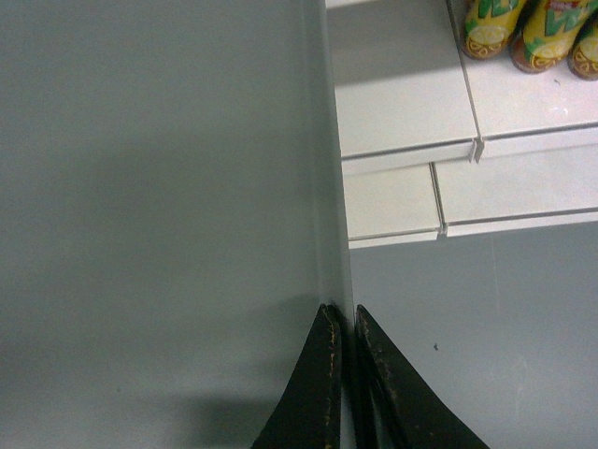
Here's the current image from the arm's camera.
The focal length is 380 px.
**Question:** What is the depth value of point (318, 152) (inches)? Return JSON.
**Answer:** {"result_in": 4.6}

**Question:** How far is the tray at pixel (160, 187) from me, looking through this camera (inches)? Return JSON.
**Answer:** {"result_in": 4.9}

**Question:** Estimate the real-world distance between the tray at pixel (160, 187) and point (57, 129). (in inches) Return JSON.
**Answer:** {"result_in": 2.0}

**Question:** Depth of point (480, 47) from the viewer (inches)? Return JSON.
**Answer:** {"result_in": 20.8}

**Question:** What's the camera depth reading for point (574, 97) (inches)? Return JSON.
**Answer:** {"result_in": 19.9}

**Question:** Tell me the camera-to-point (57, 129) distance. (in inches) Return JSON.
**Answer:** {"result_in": 5.4}

